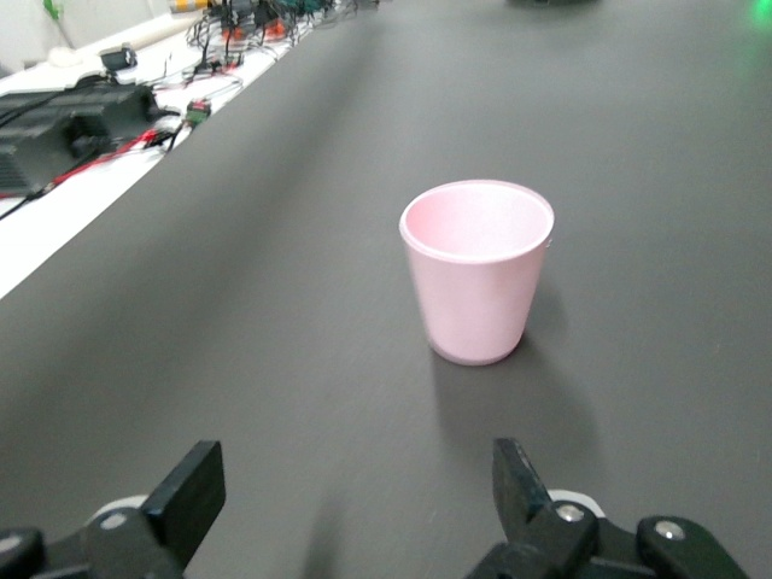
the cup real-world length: 102 millimeters
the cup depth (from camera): 271 millimeters
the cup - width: 67 millimeters
